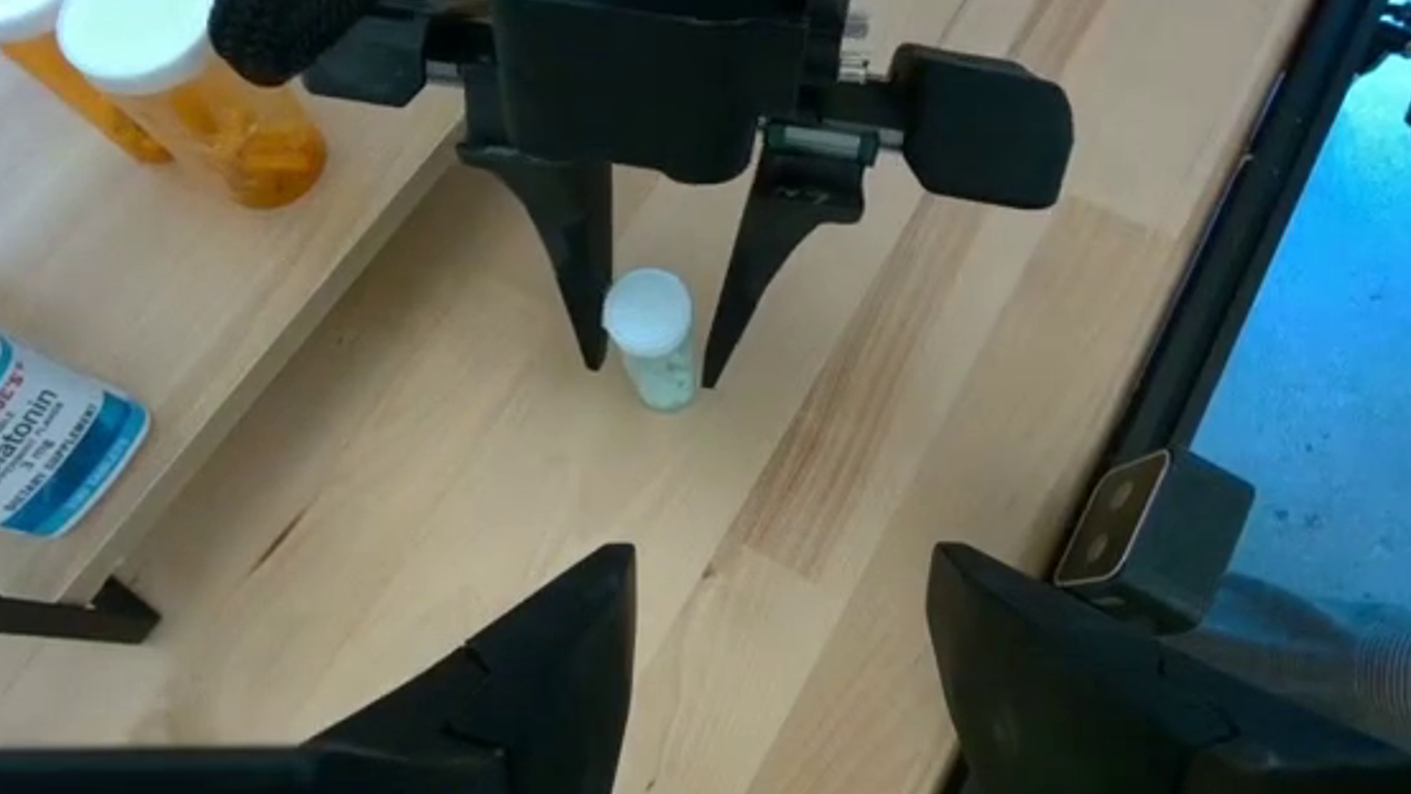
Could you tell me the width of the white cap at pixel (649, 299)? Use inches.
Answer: about 1.0 inches
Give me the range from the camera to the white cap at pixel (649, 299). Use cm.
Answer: about 24.5 centimeters
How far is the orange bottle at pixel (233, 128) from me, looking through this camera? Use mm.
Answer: about 247 millimeters
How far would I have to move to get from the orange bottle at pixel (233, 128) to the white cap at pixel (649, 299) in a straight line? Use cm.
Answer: about 13.7 centimeters
